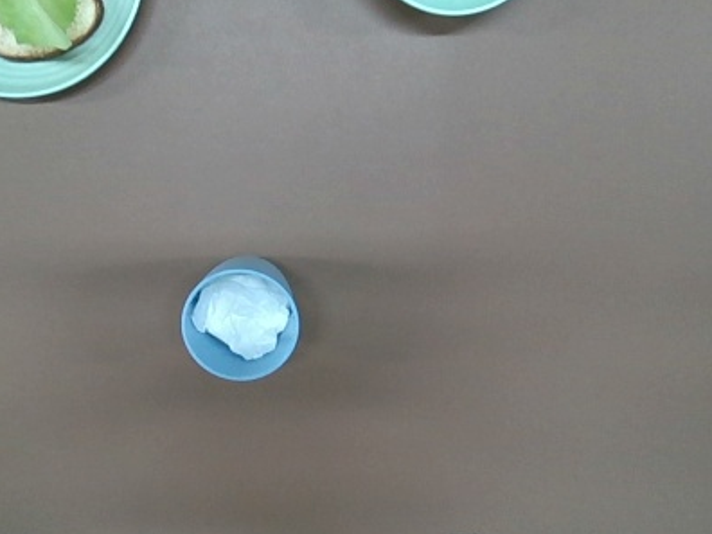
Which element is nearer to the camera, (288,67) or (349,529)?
(288,67)

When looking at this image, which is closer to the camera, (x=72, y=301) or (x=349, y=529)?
(x=72, y=301)

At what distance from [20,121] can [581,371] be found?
499 millimetres

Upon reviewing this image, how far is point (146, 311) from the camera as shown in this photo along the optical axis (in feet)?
1.836

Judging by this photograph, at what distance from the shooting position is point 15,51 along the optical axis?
48.4 cm

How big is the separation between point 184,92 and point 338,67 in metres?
0.119

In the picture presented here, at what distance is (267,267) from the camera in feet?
1.728

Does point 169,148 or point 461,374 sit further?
point 461,374

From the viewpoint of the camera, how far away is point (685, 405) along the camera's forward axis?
24.50 inches

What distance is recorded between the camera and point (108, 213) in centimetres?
53.9

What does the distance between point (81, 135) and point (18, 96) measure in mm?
53

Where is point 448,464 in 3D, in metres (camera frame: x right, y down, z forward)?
(0.080, 0.173, 0.614)

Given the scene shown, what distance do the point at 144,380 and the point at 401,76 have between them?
322 mm

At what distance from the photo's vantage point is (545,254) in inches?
22.87

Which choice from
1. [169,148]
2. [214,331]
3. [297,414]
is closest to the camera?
[214,331]

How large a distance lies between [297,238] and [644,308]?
0.962 ft

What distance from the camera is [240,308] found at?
0.497 metres

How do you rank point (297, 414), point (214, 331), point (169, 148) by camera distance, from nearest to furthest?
point (214, 331), point (169, 148), point (297, 414)

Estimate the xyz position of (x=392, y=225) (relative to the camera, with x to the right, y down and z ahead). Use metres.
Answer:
(0.028, -0.033, 0.564)

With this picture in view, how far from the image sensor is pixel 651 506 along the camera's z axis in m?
0.642

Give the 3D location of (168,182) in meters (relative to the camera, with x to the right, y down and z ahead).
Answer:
(-0.148, -0.066, 0.539)

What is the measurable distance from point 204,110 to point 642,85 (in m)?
0.337

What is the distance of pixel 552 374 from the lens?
0.605 metres
